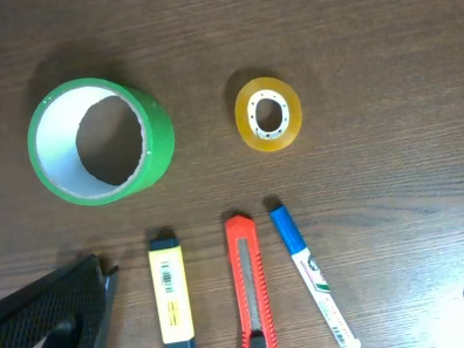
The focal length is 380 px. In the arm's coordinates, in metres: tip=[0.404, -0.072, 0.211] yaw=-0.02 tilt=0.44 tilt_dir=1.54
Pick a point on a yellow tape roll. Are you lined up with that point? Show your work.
Yellow tape roll: pixel (264, 88)
Going straight down, the gripper lands at: (288, 180)
Gap right in the picture ≈ -0.019 m
Gap up in the picture ≈ 0.073 m
Picture right, in the arm's axes = (cos(yaw), sin(yaw)) = (cos(-0.02), sin(-0.02)) = (1.000, -0.020)
Picture up, in the arm's axes = (-sin(yaw), cos(yaw)) = (0.020, 1.000)
Move = gap right × picture right + gap up × picture up = -0.019 × (1.000, -0.020) + 0.073 × (0.020, 1.000) = (-0.018, 0.073) m
New position = tip + move = (0.404, -0.072) + (-0.018, 0.073) = (0.386, 0.001) m
Length of the move = √((-0.018)² + 0.073²) = 0.075 m
Lined up (within 0.02 m)? 0.075 ≥ 0.02, so no
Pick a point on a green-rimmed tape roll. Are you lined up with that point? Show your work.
Green-rimmed tape roll: pixel (63, 176)
Going straight down, the gripper lands at: (288, 180)
Gap right in the picture ≈ -0.166 m
Gap up in the picture ≈ 0.006 m
Picture right, in the arm's axes = (cos(yaw), sin(yaw)) = (cos(-0.02), sin(-0.02)) = (1.000, -0.020)
Picture up, in the arm's axes = (-sin(yaw), cos(yaw)) = (0.020, 1.000)
Move = gap right × picture right + gap up × picture up = -0.166 × (1.000, -0.020) + 0.006 × (0.020, 1.000) = (-0.166, 0.009) m
New position = tip + move = (0.404, -0.072) + (-0.166, 0.009) = (0.238, -0.063) m
Length of the move = √((-0.166)² + 0.009²) = 0.166 m
Lined up (within 0.02 m)? 0.166 ≥ 0.02, so no
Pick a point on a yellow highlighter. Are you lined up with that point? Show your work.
Yellow highlighter: pixel (165, 253)
Going straight down, the gripper lands at: (288, 180)
Gap right in the picture ≈ -0.097 m
Gap up in the picture ≈ -0.058 m
Picture right, in the arm's axes = (cos(yaw), sin(yaw)) = (cos(-0.02), sin(-0.02)) = (1.000, -0.020)
Picture up, in the arm's axes = (-sin(yaw), cos(yaw)) = (0.020, 1.000)
Move = gap right × picture right + gap up × picture up = -0.097 × (1.000, -0.020) + (-0.058) × (0.020, 1.000) = (-0.098, -0.056) m
New position = tip + move = (0.404, -0.072) + (-0.098, -0.056) = (0.306, -0.128) m
Length of the move = √((-0.098)² + (-0.056)²) = 0.113 m
Lined up (within 0.02 m)? 0.113 ≥ 0.02, so no
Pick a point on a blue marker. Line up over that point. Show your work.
Blue marker: pixel (304, 260)
Going straight down, the gripper lands at: (288, 180)
Gap right in the picture ≈ 0.012 m
Gap up in the picture ≈ -0.062 m
Picture right, in the arm's axes = (cos(yaw), sin(yaw)) = (cos(-0.02), sin(-0.02)) = (1.000, -0.020)
Picture up, in the arm's axes = (-sin(yaw), cos(yaw)) = (0.020, 1.000)
Move = gap right × picture right + gap up × picture up = 0.012 × (1.000, -0.020) + (-0.062) × (0.020, 1.000) = (0.011, -0.062) m
New position = tip + move = (0.404, -0.072) + (0.011, -0.062) = (0.415, -0.134) m
Length of the move = √(0.011² + (-0.062)²) = 0.063 m
Already lined up (within 0.02 m)? 0.063 ≥ 0.02, so no
